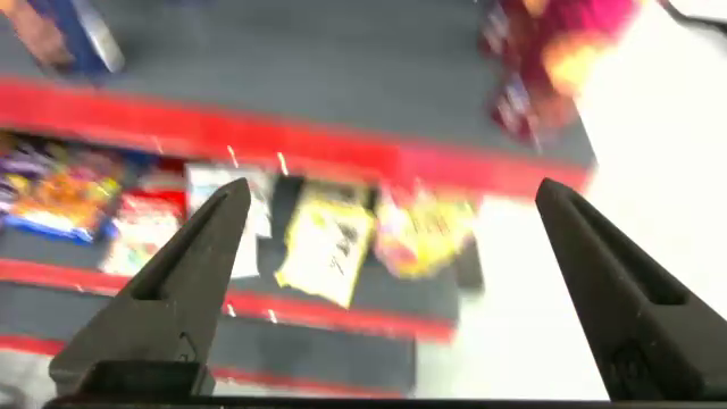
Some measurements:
3 cm: is the point at 108,314 farther than that from the camera? Return a boolean. true
What's the camera depth reading for the point at 520,163? ~32.7 cm
Which sits in front relative to the camera, the point at 308,119 or the point at 269,238? the point at 308,119
